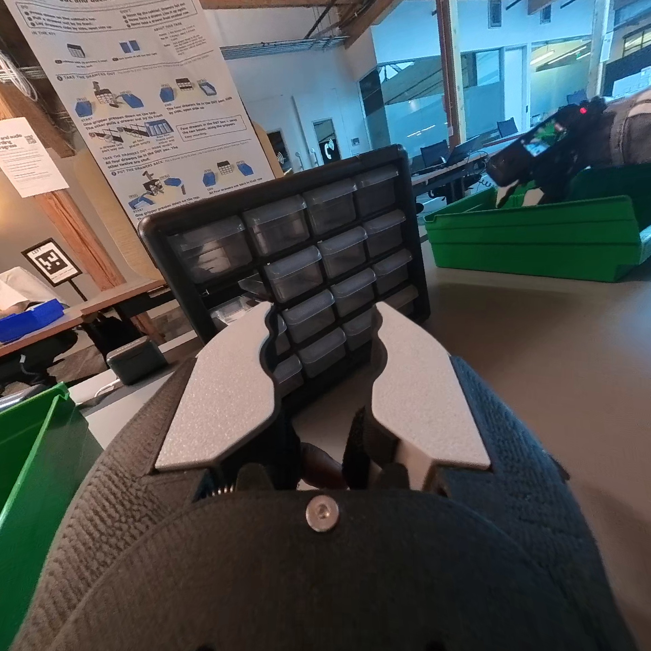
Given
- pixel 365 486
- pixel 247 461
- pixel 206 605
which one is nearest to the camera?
pixel 206 605

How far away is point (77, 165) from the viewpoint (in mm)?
438

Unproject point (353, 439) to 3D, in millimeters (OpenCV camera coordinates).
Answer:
(22, 90, 215)

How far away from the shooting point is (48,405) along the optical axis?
0.897ft

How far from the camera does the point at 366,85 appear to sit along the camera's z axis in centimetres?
493.9

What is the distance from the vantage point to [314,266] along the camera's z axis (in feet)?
0.90

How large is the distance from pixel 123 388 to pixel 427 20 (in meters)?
7.07

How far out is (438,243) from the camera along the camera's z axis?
1.659 ft

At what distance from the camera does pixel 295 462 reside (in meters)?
0.22

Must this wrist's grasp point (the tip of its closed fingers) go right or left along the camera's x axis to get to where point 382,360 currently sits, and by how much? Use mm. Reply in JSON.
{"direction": "right", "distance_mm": 20}

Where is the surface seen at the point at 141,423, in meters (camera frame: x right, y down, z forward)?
(-0.047, 0.025, 0.070)

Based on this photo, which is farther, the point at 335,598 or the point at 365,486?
the point at 365,486

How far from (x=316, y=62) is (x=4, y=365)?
5803 millimetres

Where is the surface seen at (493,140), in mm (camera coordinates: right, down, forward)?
(2417, -2656, 3922)

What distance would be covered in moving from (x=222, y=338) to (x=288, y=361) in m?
0.18

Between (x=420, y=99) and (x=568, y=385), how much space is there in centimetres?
653.3

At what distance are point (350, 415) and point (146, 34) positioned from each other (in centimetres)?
71.0

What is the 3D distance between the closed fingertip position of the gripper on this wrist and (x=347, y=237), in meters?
0.16

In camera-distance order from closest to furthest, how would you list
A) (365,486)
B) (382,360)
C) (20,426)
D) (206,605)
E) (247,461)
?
(206,605) < (247,461) < (382,360) < (365,486) < (20,426)

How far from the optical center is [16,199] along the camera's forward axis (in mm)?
4610

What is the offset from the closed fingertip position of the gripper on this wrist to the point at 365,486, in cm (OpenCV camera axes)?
(3.0, 13.1, 6.2)

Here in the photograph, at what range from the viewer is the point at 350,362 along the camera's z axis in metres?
0.31

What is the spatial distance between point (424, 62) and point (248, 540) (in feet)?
22.74

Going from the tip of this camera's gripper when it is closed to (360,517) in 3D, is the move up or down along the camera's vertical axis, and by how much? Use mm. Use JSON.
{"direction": "down", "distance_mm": 44}

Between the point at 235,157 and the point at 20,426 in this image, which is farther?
the point at 235,157

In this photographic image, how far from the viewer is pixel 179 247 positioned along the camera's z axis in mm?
200

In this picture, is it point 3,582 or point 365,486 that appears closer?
point 3,582
